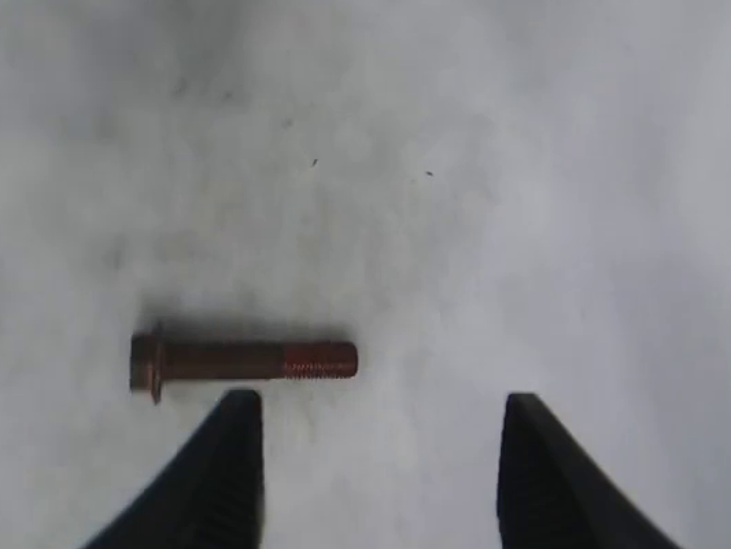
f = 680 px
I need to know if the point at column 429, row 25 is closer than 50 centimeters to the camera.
yes

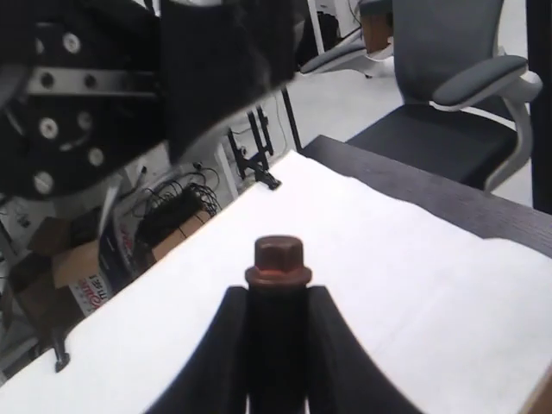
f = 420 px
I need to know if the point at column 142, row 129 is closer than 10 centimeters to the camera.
no

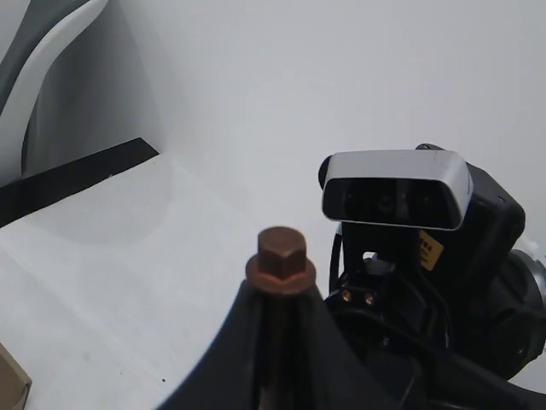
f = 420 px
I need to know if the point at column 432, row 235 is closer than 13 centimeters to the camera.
no

